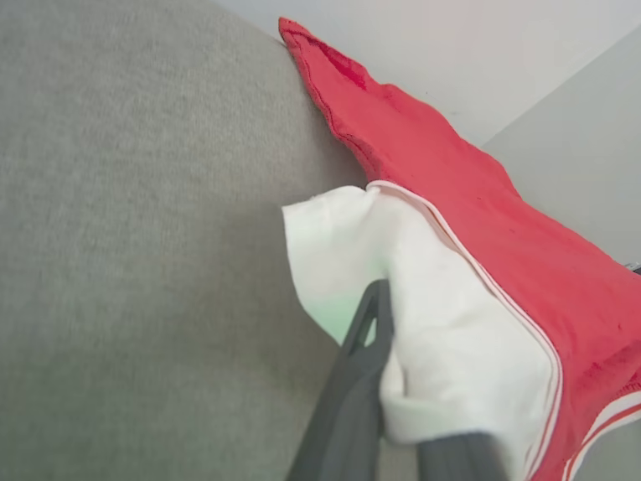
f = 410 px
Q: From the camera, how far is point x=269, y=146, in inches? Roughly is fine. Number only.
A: 11
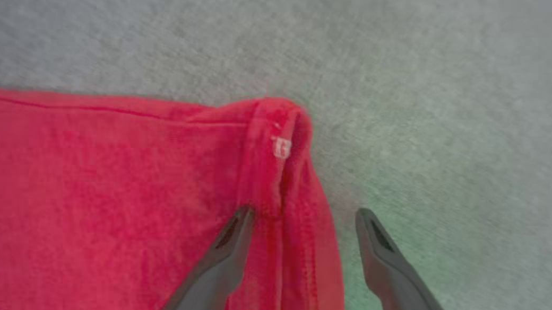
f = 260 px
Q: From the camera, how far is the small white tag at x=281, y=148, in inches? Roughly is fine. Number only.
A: 4
